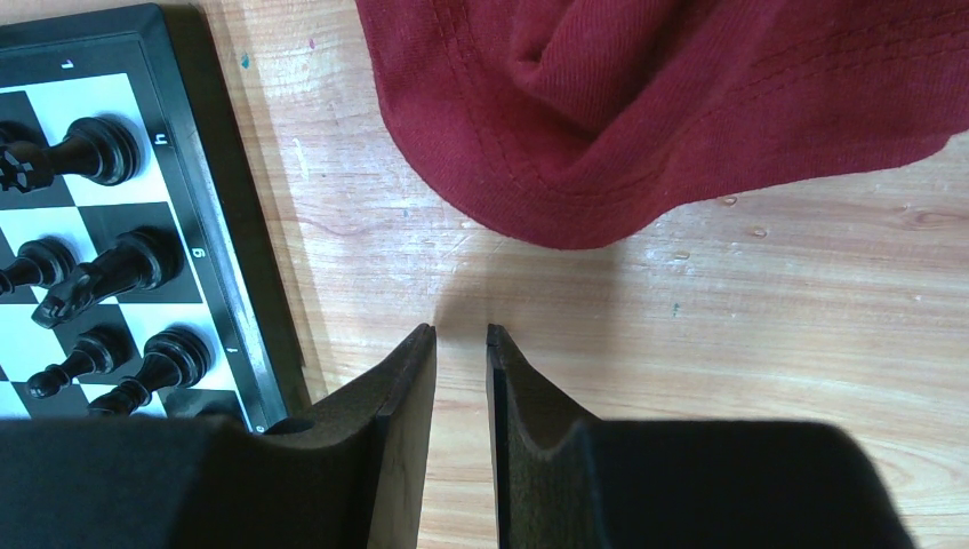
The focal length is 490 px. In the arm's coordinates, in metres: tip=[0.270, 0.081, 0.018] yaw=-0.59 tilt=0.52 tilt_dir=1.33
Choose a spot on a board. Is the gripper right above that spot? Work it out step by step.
Board: pixel (119, 65)
Going straight down, the gripper lands at: (463, 330)
Error right in the picture ≈ -0.081 m
Error up in the picture ≈ 0.077 m
Picture right, in the arm's axes = (cos(yaw), sin(yaw)) = (cos(-0.59), sin(-0.59)) = (0.831, -0.556)
Picture up, in the arm's axes = (-sin(yaw), cos(yaw)) = (0.556, 0.831)
Move = error right · picture right + error up · picture up = -0.081 · (0.831, -0.556) + 0.077 · (0.556, 0.831) = (-0.024, 0.109) m
Target = tip + move = (0.270, 0.081) + (-0.024, 0.109) = (0.246, 0.190) m
Length of the move = √((-0.024)² + 0.109²) = 0.112 m
Lined up (within 0.02 m)? 0.112 ≥ 0.02, so no
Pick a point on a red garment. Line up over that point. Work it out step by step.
Red garment: pixel (583, 113)
Going straight down, the gripper lands at: (463, 330)
Error right in the picture ≈ 0.031 m
Error up in the picture ≈ 0.068 m
Picture right, in the arm's axes = (cos(yaw), sin(yaw)) = (cos(-0.59), sin(-0.59)) = (0.831, -0.556)
Picture up, in the arm's axes = (-sin(yaw), cos(yaw)) = (0.556, 0.831)
Move = error right · picture right + error up · picture up = 0.031 · (0.831, -0.556) + 0.068 · (0.556, 0.831) = (0.064, 0.039) m
Target = tip + move = (0.270, 0.081) + (0.064, 0.039) = (0.334, 0.120) m
Length of the move = √(0.064² + 0.039²) = 0.075 m
Lined up already (within 0.02 m)? 0.075 ≥ 0.02, so no
